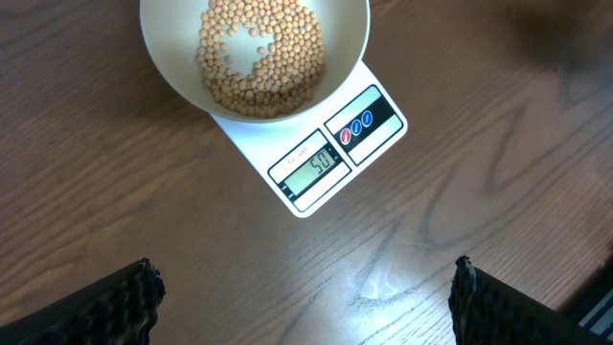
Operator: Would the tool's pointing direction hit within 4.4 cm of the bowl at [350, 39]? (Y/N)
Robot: N
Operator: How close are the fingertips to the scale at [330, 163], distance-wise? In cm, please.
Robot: The gap is 22.3 cm.
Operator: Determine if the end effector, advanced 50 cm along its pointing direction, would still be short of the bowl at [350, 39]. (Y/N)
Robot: N
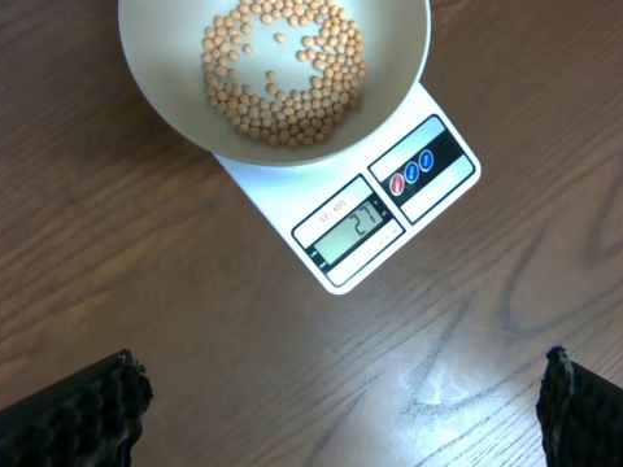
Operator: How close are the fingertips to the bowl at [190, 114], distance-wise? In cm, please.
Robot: The gap is 20.5 cm.
